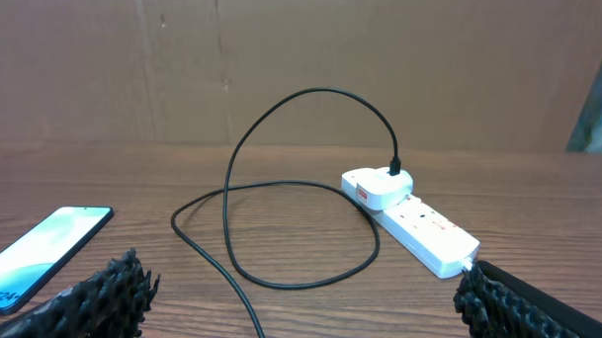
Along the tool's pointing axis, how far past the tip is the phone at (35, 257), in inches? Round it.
8 inches.

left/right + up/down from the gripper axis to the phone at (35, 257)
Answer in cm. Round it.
30 centimeters left and 17 centimeters down.

